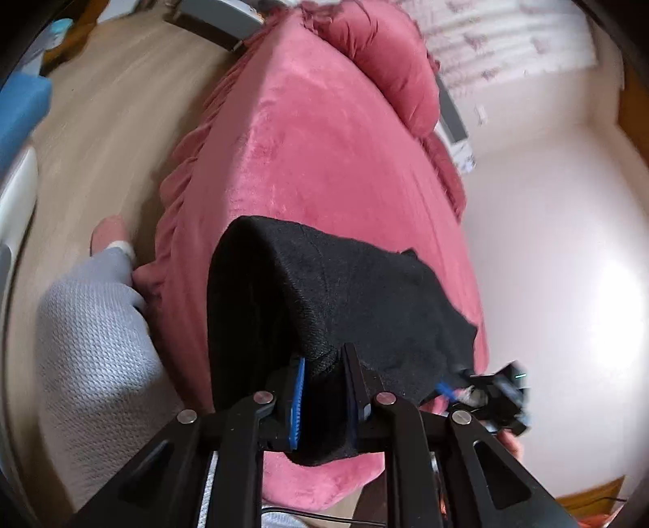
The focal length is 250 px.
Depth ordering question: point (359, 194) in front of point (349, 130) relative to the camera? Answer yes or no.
Yes.
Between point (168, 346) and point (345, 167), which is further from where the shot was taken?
Point (345, 167).
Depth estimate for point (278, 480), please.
14.3 centimeters.
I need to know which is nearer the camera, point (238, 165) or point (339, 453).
Point (339, 453).
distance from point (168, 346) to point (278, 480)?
18.2 centimeters.
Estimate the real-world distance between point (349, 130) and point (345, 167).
12.6 centimeters.
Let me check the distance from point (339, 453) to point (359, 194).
32.7 centimeters.
